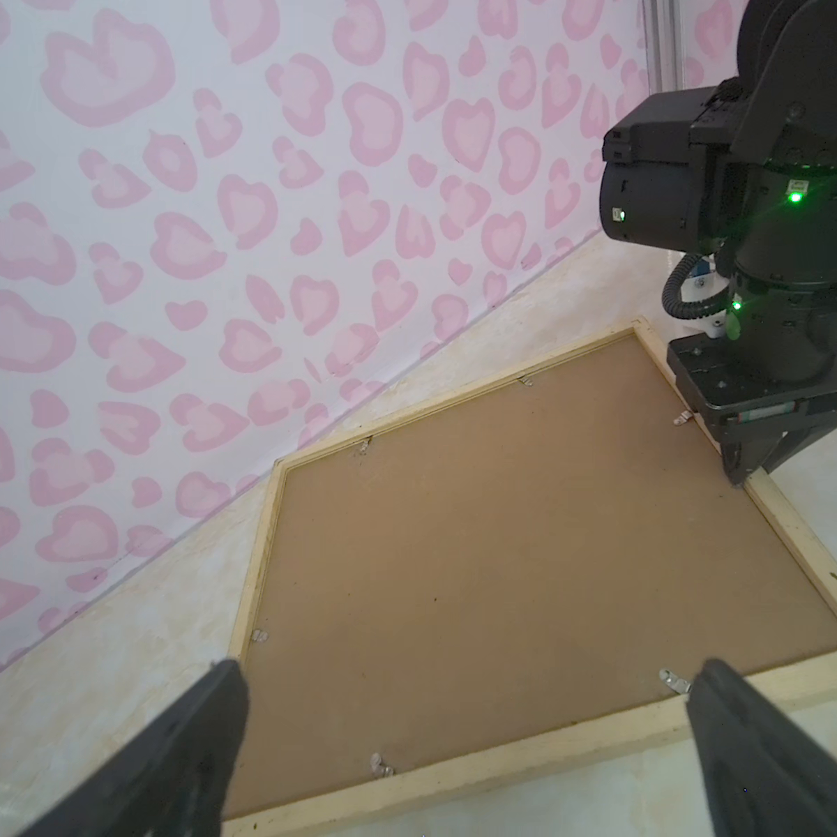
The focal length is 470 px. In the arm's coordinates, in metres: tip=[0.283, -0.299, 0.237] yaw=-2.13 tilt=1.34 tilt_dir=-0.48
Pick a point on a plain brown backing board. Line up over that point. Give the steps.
Plain brown backing board: pixel (516, 556)
Where the gripper would land: below the image
Gap right in the image ≈ -0.028 m
Gap up in the image ≈ 0.173 m
Image right, in the arm's axes = (cos(yaw), sin(yaw)) = (cos(-2.13), sin(-2.13)) = (-0.531, -0.848)
Image up, in the arm's axes = (-sin(yaw), cos(yaw)) = (0.848, -0.531)
Move = gap right * image right + gap up * image up = -0.028 * (-0.531, -0.848) + 0.173 * (0.848, -0.531) = (0.162, -0.068) m
Goal = tip + move = (0.283, -0.299) + (0.162, -0.068) = (0.445, -0.367) m
Distance to move = sqrt(0.162^2 + (-0.068)^2) = 0.176 m
Lined up to begin with (within 0.02 m)? 0.176 >= 0.02, so no
